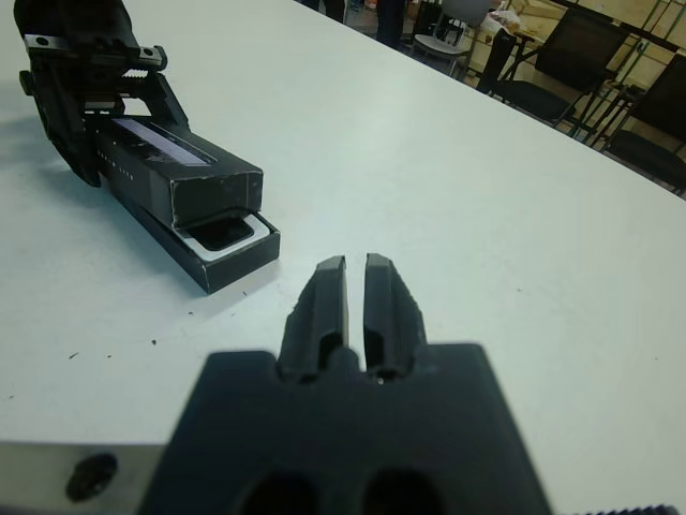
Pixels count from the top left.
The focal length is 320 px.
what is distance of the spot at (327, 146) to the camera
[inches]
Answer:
Its depth is about 12.1 in.
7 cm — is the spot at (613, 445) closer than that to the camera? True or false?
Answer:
False
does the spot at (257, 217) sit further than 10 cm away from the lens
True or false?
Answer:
True
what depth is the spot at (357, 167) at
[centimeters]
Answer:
Roughly 29.1 cm.
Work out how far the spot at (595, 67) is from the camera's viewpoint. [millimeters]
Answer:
1870 mm or so.
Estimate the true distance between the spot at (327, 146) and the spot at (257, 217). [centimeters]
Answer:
About 15.2 cm.
